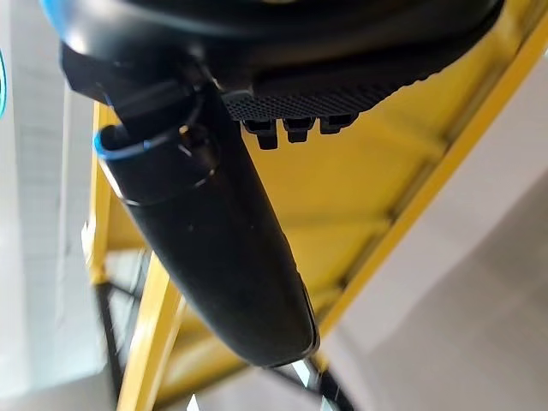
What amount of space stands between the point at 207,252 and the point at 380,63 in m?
0.05

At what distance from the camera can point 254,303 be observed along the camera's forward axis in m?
0.07

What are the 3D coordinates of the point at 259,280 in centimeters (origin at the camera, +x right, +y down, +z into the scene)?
(-0.4, 1.7, 6.7)

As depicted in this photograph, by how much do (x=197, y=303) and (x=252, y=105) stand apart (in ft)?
0.17

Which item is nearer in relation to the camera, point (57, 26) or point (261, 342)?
point (57, 26)

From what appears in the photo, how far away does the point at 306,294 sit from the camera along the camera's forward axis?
0.270 feet

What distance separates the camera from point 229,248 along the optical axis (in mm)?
61

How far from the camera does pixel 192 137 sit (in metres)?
0.05

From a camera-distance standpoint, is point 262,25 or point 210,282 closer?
point 262,25

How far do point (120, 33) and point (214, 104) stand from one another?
18mm

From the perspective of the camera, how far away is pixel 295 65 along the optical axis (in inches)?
1.87

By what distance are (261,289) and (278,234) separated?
0.02m

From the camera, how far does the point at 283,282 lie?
0.232ft

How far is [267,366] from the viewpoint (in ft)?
0.28

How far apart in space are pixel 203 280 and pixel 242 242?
1.5cm

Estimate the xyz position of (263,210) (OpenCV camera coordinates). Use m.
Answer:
(-0.002, -0.001, 0.064)

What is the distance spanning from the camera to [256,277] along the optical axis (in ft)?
0.22

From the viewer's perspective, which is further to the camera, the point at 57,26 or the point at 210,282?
the point at 210,282

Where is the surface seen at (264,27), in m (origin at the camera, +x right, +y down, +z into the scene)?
(-0.001, -0.029, 0.041)

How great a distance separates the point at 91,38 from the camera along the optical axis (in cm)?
4.1

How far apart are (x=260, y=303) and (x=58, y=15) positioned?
7.1cm
